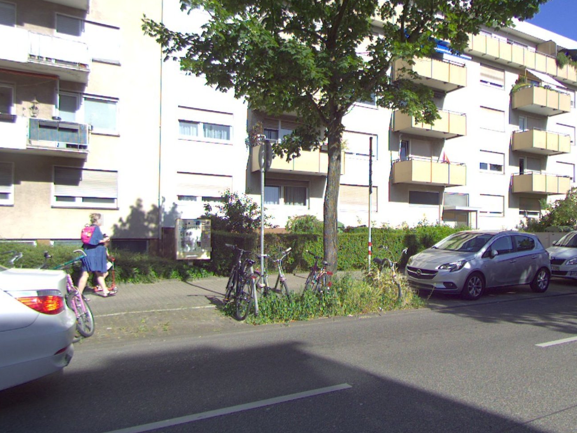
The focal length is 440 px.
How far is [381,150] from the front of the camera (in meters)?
23.9

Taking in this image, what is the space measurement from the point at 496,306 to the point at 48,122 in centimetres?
1485

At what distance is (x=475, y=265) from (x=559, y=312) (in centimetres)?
227

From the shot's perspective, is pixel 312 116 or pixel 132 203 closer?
pixel 312 116

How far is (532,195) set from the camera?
99.6ft

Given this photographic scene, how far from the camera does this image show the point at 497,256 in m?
9.93

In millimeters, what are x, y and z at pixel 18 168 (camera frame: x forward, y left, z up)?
(16176, 9659, 1645)

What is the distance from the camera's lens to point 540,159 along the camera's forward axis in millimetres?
30627

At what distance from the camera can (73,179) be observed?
17107mm

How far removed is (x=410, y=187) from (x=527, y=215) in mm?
10563

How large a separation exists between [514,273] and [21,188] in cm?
1626

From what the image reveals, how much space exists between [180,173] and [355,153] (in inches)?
368

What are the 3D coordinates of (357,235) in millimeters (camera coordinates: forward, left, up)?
(13954, -2208, -564)

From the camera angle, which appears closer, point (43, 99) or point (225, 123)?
point (43, 99)

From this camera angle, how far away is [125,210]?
58.7 ft

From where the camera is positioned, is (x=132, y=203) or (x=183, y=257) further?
(x=132, y=203)

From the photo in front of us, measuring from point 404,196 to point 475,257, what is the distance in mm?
15464

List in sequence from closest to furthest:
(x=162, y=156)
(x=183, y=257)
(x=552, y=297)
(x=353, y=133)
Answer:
(x=552, y=297), (x=183, y=257), (x=162, y=156), (x=353, y=133)

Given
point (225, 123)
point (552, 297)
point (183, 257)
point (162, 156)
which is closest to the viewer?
point (552, 297)

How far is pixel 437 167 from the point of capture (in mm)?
23773

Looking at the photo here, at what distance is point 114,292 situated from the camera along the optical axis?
9034mm

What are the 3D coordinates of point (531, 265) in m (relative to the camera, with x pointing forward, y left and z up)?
(10.58, -5.97, -1.16)

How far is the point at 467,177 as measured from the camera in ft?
88.7
